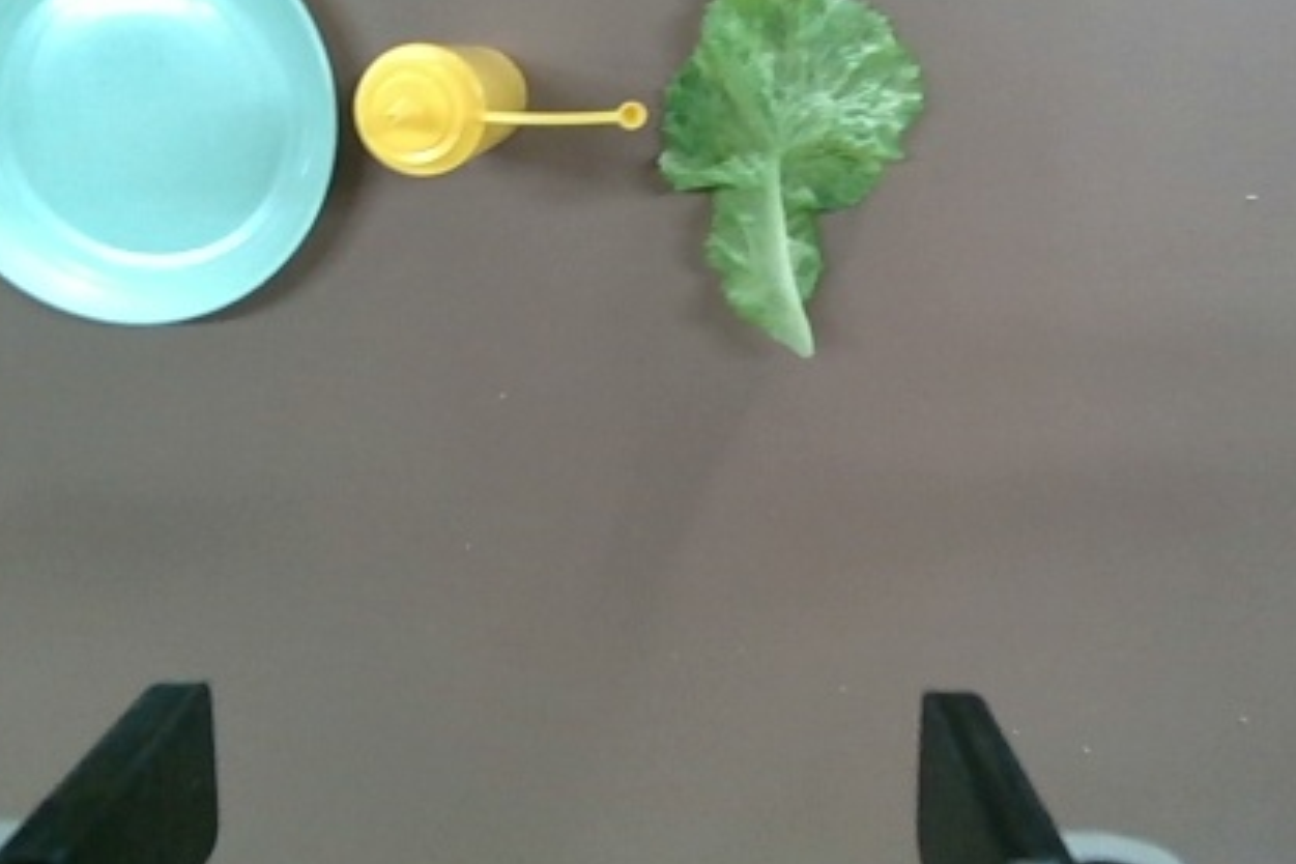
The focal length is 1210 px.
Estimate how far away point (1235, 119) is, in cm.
57.6
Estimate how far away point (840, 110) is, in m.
0.560
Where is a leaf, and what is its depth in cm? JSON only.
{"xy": [797, 97], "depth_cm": 55.8}
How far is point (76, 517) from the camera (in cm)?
61.8
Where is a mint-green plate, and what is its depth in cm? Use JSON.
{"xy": [122, 73], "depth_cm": 56.7}
